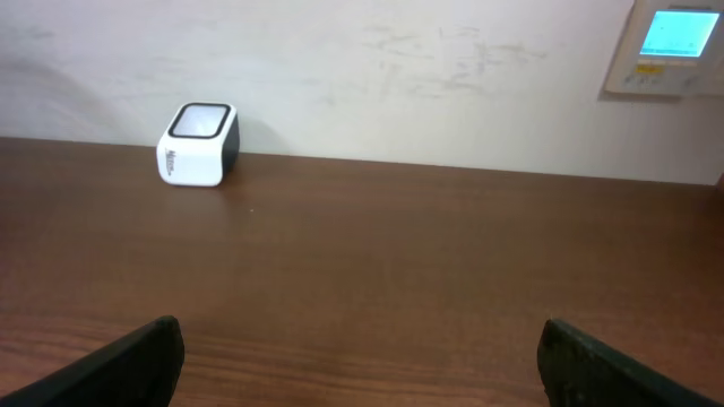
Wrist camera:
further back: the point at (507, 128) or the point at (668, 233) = point at (507, 128)
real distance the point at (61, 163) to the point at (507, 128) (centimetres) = 70.6
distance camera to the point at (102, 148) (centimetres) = 62.7
